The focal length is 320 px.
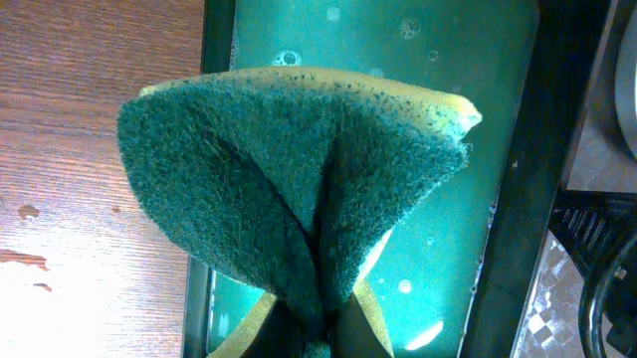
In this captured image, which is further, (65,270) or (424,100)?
(65,270)

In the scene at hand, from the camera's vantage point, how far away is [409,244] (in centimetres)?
20.9

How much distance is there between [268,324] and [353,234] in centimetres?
2.5

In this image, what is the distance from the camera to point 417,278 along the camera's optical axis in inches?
8.44

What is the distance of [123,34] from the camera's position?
17.1 cm

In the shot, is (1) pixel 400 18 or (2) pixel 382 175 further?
(1) pixel 400 18

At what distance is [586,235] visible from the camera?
6.92 inches

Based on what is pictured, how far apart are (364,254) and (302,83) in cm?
3.8

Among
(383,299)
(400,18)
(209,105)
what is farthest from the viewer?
(383,299)

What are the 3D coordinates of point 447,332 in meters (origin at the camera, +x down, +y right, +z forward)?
(0.107, 0.089, 0.223)

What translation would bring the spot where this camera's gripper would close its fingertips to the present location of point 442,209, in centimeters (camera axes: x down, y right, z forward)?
(-1.5, 8.0, 11.1)

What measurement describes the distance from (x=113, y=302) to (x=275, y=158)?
0.194m

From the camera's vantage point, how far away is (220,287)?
0.198 metres

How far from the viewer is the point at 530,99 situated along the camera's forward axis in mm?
190

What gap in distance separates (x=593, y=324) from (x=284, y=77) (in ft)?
0.593

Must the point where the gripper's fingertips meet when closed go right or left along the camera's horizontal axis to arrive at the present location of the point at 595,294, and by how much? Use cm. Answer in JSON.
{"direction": "right", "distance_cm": 13.1}

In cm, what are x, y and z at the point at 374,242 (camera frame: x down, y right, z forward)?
(1.3, 1.2, 6.8)

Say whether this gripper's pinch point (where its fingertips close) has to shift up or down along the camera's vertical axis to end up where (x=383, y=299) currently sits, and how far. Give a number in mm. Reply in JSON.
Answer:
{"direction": "down", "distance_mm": 46}

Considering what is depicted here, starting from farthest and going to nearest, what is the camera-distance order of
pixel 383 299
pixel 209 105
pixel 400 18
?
pixel 383 299
pixel 400 18
pixel 209 105

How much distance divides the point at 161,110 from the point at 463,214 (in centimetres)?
19.4

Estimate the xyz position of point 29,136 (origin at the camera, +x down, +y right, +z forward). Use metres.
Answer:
(-0.023, -0.158, 0.175)

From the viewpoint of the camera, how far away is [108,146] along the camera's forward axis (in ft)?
0.592

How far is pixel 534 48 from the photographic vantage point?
190mm

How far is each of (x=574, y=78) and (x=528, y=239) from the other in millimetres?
90

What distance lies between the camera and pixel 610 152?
21.8 cm

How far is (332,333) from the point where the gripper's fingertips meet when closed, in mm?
33
